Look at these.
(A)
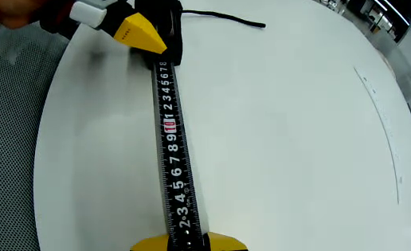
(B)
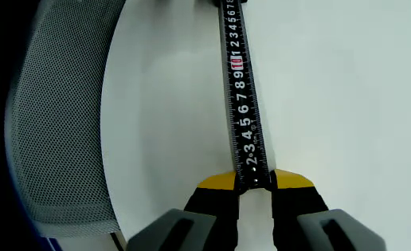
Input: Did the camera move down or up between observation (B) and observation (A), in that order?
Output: up
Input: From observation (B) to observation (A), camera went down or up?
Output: up
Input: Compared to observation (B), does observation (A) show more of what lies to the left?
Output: no
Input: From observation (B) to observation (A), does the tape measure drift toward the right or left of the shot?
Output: left
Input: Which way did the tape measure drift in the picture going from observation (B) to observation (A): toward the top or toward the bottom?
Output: toward the bottom
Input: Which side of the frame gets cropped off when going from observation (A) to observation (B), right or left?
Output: right
